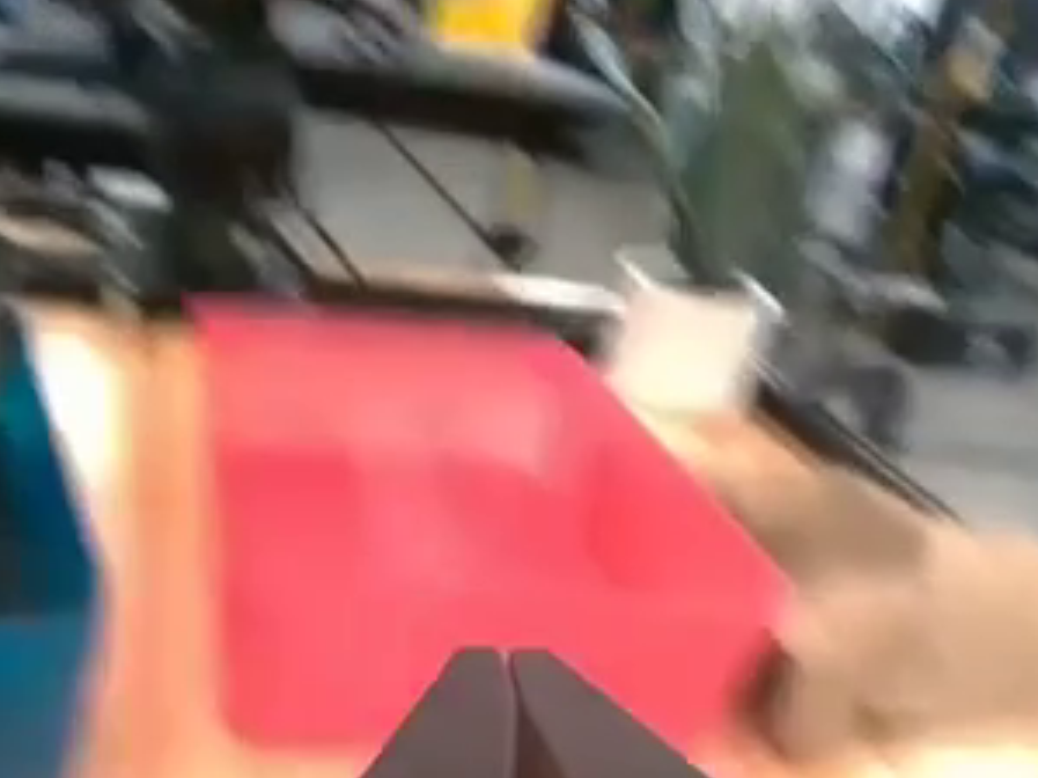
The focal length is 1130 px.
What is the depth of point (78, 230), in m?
0.822
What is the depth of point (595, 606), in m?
0.352
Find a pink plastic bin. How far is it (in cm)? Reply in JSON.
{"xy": [459, 512], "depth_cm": 53.9}
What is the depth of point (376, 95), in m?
1.033
